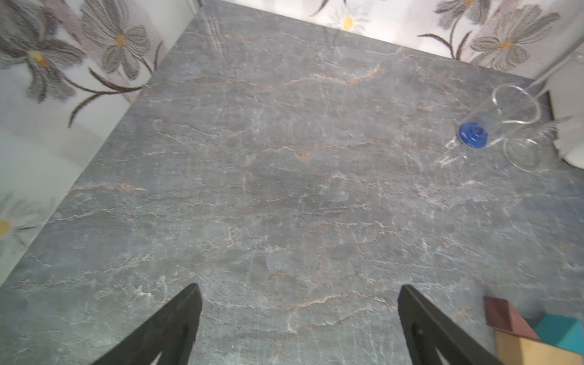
To line the hand up with the maroon triangle, how far left or right, and how far up or down? Use millimeters. Digits only. Positive means right and up.

(219, -130)

The maroon triangle: still ahead of the fingertips after they advance 200 mm in the direction they face?

No.

